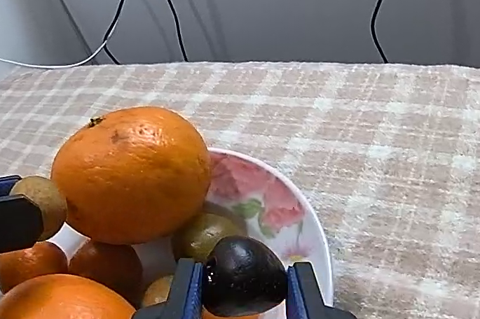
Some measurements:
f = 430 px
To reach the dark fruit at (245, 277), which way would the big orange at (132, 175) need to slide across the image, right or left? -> Right.
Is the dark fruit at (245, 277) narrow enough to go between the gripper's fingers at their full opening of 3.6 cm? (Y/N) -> Y.
